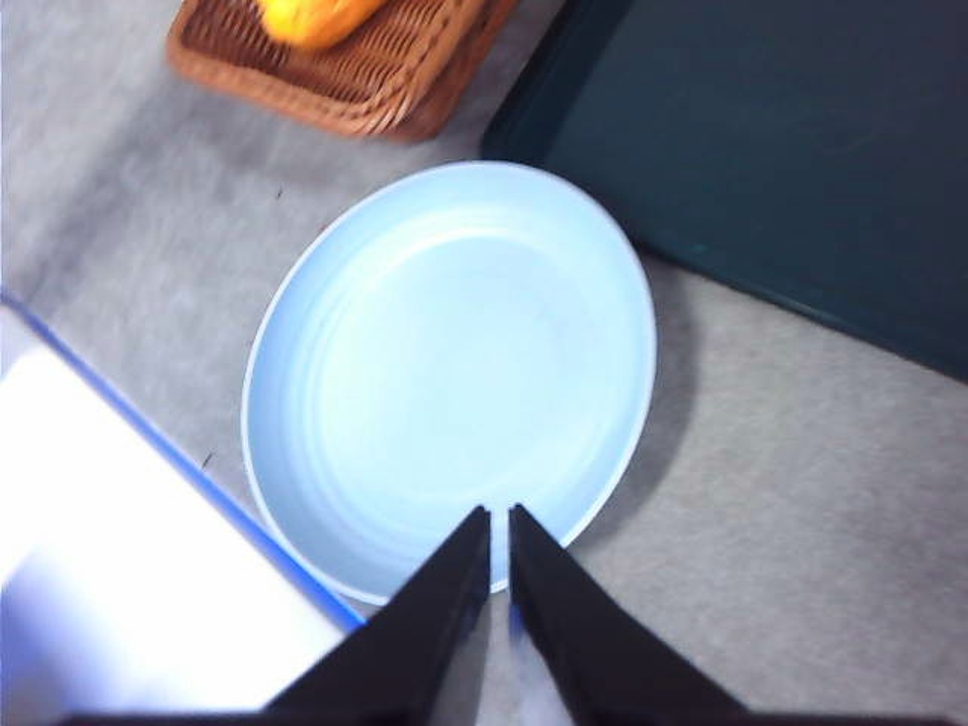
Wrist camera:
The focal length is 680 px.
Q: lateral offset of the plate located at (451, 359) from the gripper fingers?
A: Left 22 mm.
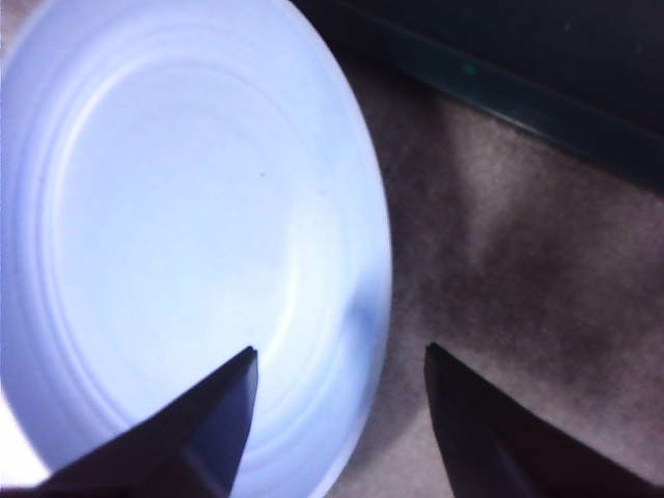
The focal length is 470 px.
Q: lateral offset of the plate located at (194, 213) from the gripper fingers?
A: Left 54 mm.
